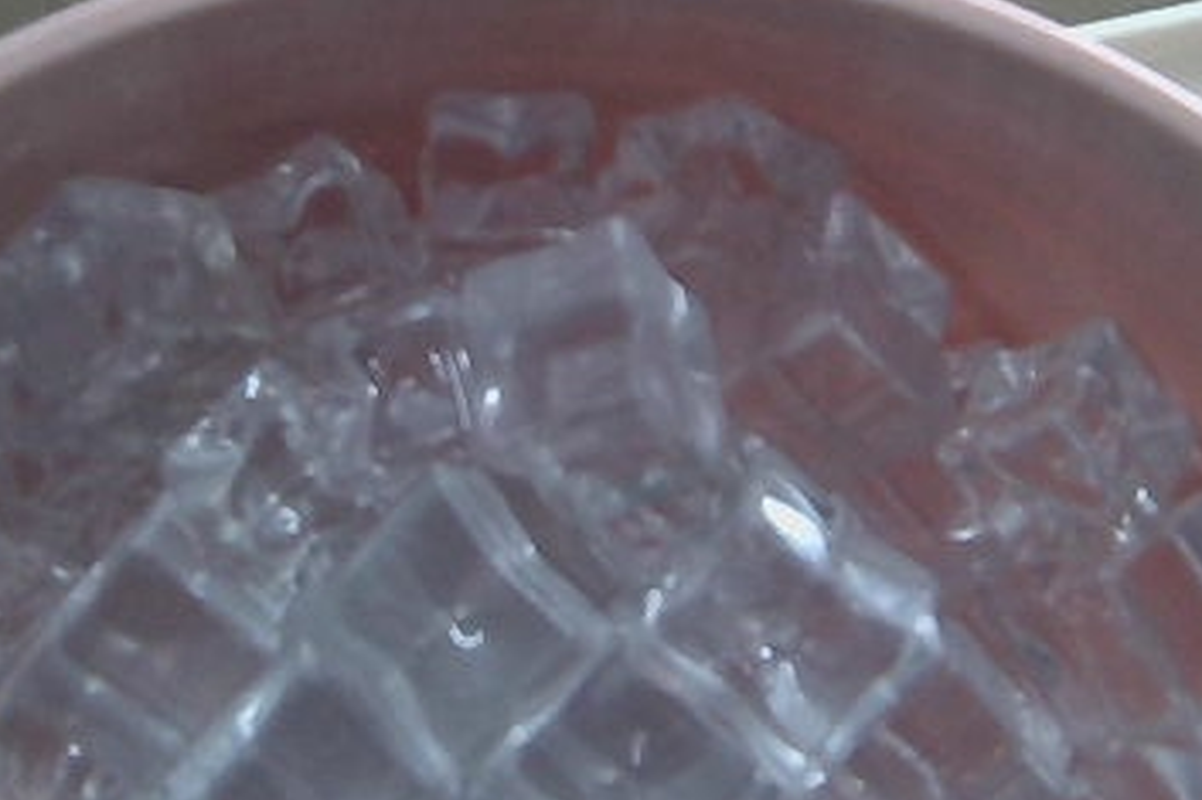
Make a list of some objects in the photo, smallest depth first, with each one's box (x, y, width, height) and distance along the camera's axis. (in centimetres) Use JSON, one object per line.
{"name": "clear plastic ice cube", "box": [323, 466, 283, 307], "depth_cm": 16.4}
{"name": "clear plastic ice cube", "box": [654, 470, 282, 296], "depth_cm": 16.5}
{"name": "clear plastic ice cube", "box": [460, 218, 276, 368], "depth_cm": 16.6}
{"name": "clear plastic ice cube", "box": [150, 364, 218, 262], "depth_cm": 16.6}
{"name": "clear plastic ice cube", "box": [419, 92, 177, 160], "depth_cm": 16.8}
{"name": "clear plastic ice cube", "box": [215, 136, 207, 187], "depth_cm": 16.9}

